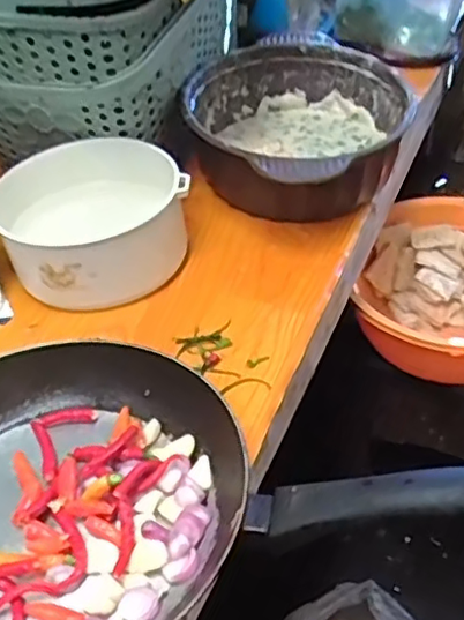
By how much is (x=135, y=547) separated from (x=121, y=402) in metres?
0.120

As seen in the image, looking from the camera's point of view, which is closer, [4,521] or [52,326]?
[4,521]

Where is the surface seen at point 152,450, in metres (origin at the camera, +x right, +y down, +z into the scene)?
(-0.052, 0.092, 0.453)

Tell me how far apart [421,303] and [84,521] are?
1.811ft

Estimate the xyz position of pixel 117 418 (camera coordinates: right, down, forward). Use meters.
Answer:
(-0.079, 0.075, 0.482)

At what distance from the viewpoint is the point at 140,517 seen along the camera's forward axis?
407 millimetres

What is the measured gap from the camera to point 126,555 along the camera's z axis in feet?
1.271

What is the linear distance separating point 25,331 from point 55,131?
200mm

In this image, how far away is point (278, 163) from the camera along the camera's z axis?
566 mm

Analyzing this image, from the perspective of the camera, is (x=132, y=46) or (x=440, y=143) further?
(x=440, y=143)

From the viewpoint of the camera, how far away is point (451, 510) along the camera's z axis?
332 millimetres

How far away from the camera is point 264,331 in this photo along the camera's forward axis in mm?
532

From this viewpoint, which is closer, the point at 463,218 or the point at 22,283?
the point at 22,283

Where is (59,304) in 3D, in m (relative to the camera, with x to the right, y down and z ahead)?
(-0.139, -0.004, 0.571)

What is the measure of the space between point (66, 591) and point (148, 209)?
371 millimetres

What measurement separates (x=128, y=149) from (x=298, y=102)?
0.744 ft

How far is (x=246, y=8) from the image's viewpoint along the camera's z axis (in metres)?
0.829

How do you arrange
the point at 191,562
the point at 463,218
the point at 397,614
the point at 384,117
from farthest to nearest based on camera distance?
the point at 463,218
the point at 397,614
the point at 384,117
the point at 191,562

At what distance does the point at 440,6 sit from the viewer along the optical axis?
33.91 inches

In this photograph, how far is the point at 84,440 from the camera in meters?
0.475

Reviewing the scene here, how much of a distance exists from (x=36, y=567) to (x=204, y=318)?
0.758 ft

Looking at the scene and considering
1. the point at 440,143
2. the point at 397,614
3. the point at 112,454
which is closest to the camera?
the point at 112,454

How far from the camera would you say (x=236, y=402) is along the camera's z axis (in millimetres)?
493
